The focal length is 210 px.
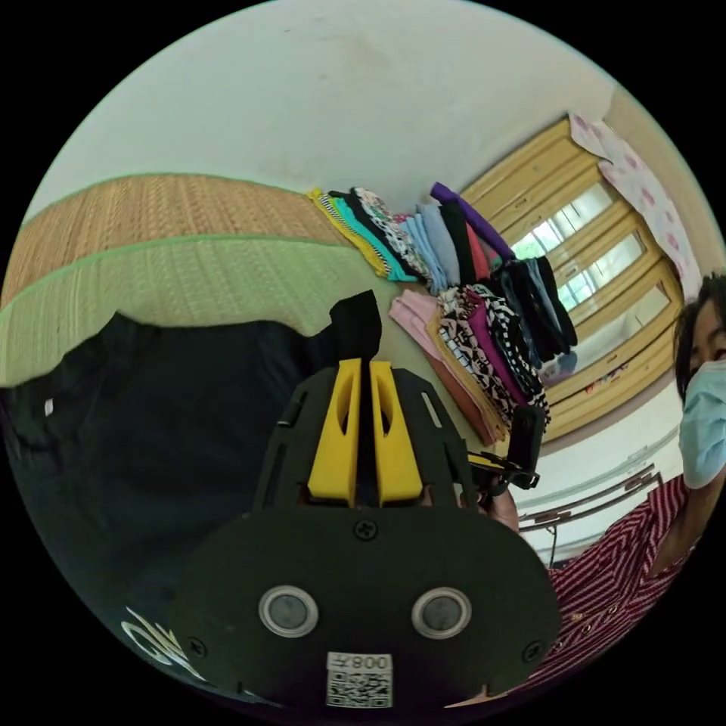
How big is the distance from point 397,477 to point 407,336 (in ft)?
1.505

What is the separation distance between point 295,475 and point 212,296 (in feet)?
0.870

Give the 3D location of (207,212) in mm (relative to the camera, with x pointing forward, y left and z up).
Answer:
(249, 285, 280)

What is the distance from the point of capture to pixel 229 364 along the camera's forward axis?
0.645 ft

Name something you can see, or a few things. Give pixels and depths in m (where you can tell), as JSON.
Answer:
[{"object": "black shirt", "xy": [151, 408]}, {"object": "green mat", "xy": [189, 280], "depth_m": 0.199}]

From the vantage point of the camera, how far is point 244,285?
0.259 metres

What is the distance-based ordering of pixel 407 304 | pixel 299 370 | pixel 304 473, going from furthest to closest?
pixel 407 304
pixel 299 370
pixel 304 473

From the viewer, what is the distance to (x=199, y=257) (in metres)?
0.218

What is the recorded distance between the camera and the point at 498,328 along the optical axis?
0.379 meters

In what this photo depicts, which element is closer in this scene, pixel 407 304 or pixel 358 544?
pixel 358 544

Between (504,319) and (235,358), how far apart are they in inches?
18.00

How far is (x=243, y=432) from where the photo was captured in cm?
17.8

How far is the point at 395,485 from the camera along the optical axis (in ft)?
0.206

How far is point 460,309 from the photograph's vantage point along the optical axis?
0.422 m

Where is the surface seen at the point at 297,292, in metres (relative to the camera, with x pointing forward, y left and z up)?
(0.325, 0.115, 0.126)

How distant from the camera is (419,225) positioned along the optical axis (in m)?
0.718

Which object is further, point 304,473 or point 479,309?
point 479,309

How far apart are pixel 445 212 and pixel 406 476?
1002 millimetres
